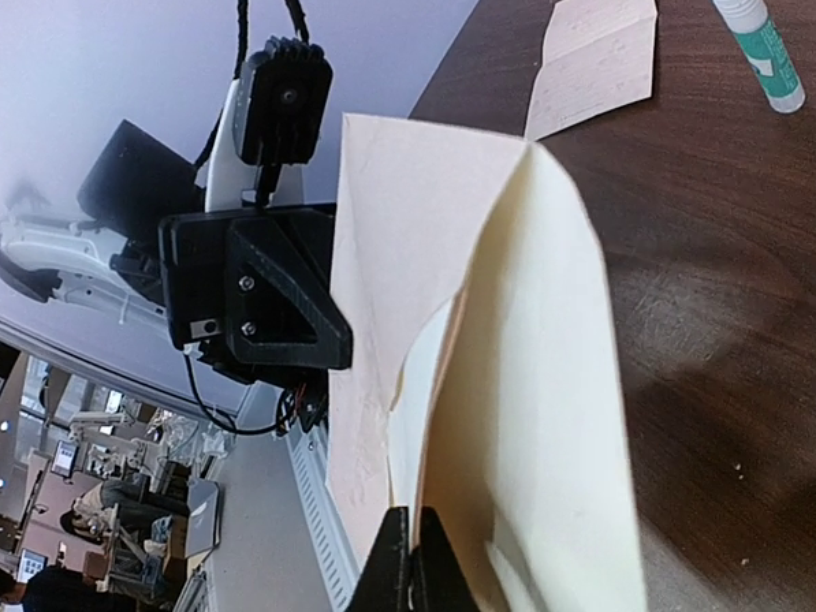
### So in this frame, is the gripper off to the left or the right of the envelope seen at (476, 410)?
left

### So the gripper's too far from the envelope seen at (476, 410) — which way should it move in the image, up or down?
up

